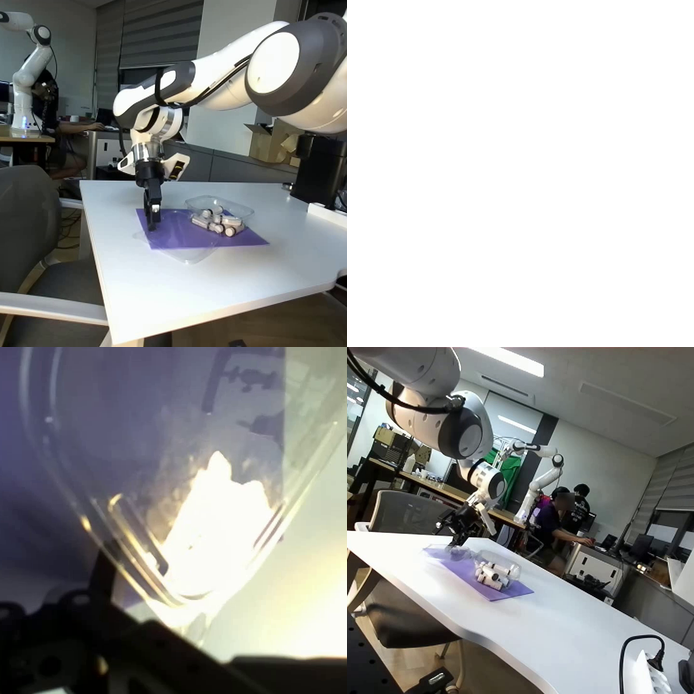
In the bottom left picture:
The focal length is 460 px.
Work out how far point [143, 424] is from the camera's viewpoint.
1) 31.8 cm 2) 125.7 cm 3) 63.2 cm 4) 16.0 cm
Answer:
4
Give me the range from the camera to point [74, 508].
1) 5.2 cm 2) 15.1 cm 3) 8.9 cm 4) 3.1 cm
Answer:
2
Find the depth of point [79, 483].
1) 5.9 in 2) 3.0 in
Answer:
1
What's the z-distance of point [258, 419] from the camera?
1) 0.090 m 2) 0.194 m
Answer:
2
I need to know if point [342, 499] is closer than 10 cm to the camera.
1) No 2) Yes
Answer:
1
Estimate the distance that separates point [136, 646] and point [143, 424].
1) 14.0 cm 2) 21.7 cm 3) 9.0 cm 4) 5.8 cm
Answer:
3
